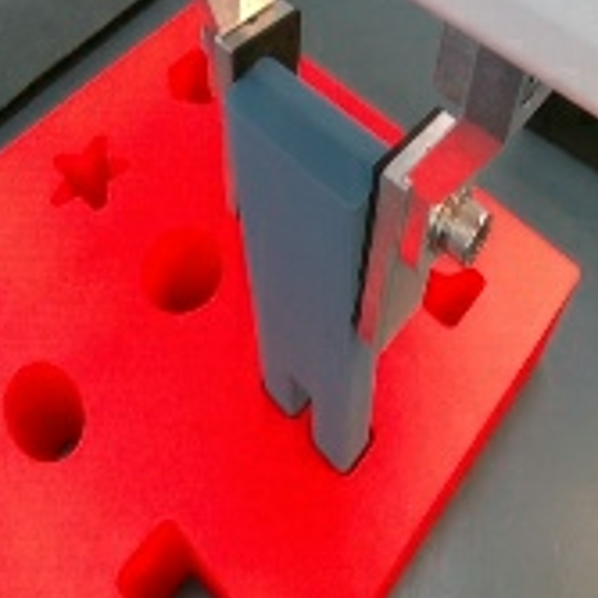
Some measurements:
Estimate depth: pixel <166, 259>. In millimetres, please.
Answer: 252
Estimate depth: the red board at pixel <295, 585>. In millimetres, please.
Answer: 175
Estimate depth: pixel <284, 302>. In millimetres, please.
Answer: 154
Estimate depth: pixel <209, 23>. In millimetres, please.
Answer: 130
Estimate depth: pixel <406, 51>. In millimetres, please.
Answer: 379
